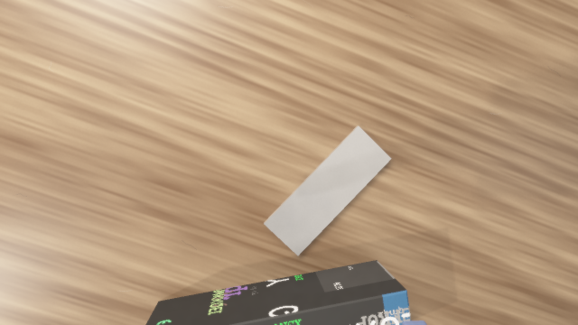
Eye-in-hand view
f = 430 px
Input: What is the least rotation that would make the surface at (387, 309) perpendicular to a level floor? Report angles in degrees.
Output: 90°
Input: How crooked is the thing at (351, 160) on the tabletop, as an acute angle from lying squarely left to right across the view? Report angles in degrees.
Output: 46°
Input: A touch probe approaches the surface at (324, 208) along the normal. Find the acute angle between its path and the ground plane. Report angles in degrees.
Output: 90°
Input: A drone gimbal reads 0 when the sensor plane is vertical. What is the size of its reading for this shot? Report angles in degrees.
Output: 84°
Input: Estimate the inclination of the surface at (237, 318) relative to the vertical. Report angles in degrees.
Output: 0°
